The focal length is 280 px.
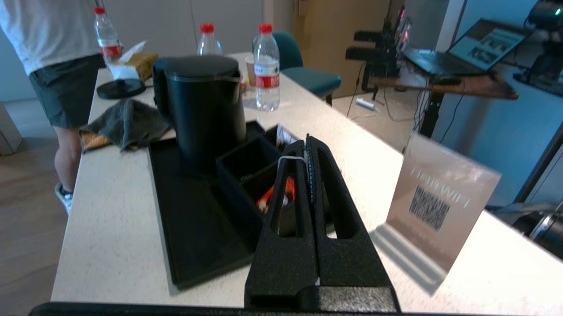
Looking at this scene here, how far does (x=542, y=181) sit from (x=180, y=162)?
160.6cm

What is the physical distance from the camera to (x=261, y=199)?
0.43 m

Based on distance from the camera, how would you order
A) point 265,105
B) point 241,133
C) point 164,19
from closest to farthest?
1. point 241,133
2. point 265,105
3. point 164,19

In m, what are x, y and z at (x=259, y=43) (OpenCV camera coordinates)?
(-0.060, -0.292, 0.719)

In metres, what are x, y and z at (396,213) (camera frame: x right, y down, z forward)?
(0.157, 0.076, 0.394)

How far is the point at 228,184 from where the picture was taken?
0.44 meters

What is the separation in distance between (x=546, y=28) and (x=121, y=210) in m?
1.17

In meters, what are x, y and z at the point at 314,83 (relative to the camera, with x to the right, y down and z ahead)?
(0.180, -0.434, 1.637)

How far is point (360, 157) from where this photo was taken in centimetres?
57.5

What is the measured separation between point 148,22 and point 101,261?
2.06 metres

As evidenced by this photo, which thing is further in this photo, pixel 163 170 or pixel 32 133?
pixel 32 133

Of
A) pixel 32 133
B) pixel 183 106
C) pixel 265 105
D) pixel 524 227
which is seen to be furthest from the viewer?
pixel 32 133

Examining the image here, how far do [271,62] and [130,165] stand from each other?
405 millimetres

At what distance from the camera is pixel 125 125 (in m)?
0.64

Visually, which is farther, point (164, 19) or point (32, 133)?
point (32, 133)

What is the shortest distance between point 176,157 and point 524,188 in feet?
5.18

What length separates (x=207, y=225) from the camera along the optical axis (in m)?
0.43

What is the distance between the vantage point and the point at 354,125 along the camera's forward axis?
0.69 metres

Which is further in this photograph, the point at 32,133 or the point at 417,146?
the point at 32,133

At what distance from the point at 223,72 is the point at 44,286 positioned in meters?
1.51

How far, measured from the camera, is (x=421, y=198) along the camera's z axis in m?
0.35

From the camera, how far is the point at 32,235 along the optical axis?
155.6 centimetres

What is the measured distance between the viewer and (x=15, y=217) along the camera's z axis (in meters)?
1.68
